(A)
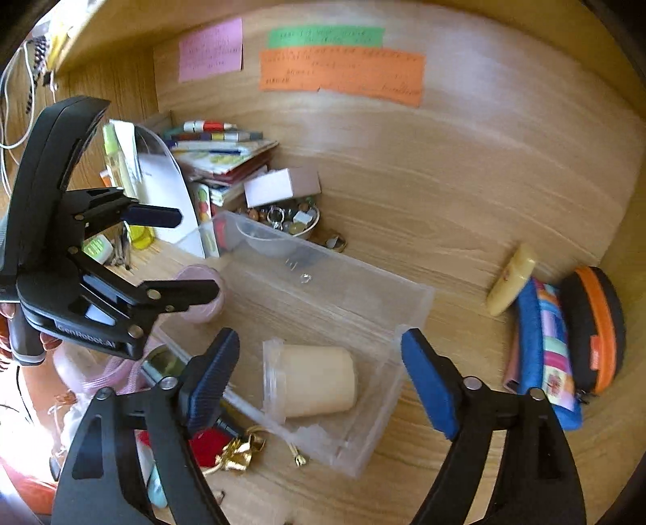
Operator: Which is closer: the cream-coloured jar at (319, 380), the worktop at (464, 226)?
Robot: The cream-coloured jar
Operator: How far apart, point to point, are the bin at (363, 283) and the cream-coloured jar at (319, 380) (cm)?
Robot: ~11 centimeters
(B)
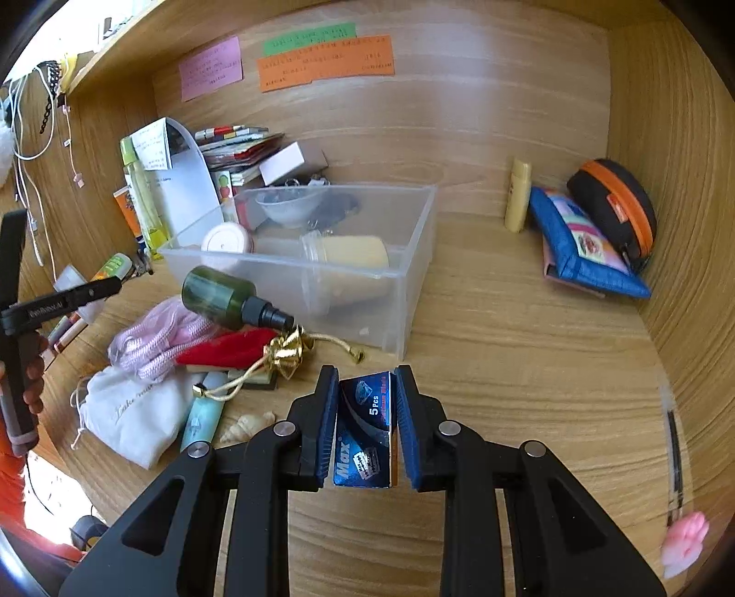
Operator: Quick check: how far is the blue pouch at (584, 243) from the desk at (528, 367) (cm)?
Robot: ~14 centimeters
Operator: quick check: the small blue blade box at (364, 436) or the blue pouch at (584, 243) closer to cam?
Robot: The small blue blade box
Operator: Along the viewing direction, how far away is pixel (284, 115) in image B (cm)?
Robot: ~36 centimeters
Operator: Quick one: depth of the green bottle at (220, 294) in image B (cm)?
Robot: ~19 centimeters
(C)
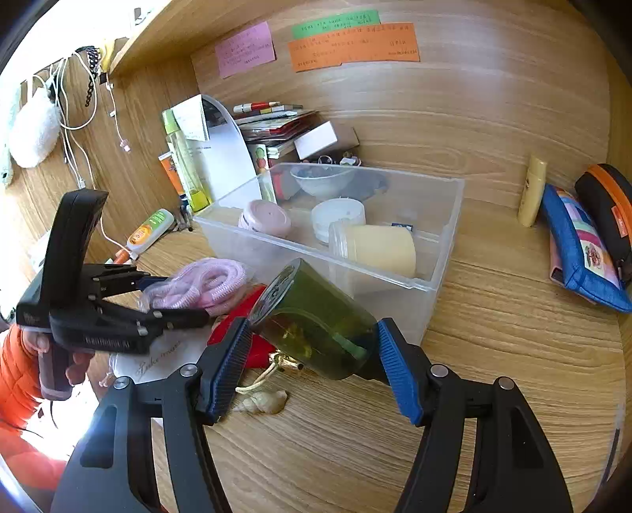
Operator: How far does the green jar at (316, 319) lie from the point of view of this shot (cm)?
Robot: ~10 centimeters
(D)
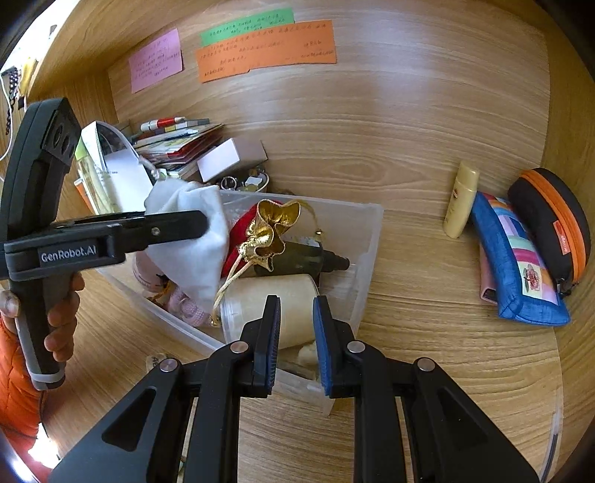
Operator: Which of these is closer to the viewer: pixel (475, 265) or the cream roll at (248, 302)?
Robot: The cream roll at (248, 302)
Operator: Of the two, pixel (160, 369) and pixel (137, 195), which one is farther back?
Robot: Pixel (137, 195)
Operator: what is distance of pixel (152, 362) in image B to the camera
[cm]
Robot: ~16 centimeters
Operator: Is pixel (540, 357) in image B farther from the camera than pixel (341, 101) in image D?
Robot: No
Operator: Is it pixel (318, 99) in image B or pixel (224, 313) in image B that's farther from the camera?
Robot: Pixel (318, 99) in image B
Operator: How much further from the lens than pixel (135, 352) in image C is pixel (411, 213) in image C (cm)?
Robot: ~14 centimeters
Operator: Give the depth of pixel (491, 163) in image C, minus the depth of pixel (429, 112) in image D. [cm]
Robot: 5 centimeters
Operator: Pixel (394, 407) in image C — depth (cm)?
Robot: ~14 centimeters
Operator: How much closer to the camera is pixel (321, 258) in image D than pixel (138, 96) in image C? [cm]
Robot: 12 centimeters
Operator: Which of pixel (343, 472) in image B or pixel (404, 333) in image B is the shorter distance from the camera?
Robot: Pixel (343, 472) in image B
